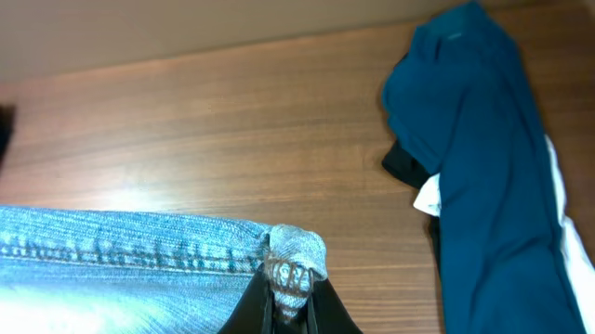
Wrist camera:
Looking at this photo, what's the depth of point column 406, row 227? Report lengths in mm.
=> Its depth is about 496 millimetres.
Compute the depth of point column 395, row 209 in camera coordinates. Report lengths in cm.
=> Point column 395, row 209 sits about 51.0 centimetres away.
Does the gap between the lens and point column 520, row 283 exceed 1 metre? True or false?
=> False
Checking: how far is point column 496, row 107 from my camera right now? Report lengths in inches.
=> Looks like 20.2 inches.
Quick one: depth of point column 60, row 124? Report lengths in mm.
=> It's about 694 millimetres away.
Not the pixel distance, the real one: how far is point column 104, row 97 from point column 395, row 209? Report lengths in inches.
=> It's about 27.1 inches.
